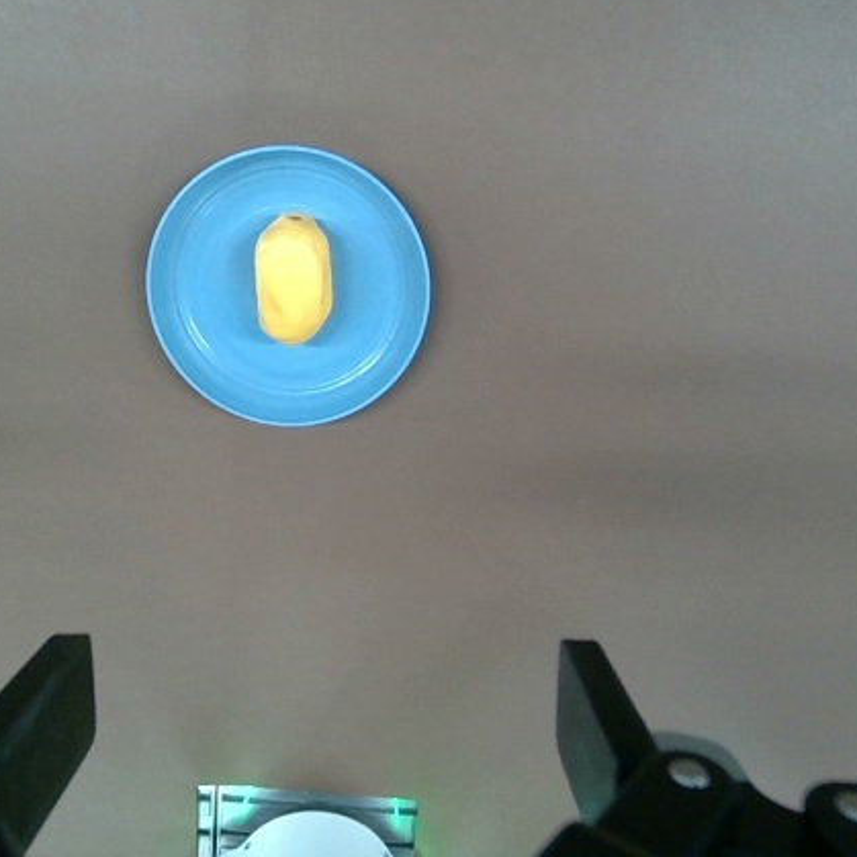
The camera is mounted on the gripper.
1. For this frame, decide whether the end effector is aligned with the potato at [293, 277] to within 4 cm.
Nope
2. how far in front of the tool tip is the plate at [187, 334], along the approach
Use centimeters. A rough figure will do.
Approx. 41 cm
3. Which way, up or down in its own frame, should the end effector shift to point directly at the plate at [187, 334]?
Up
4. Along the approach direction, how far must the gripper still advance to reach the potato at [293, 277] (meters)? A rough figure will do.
Approx. 0.36 m
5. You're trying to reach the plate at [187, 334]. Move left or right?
Left
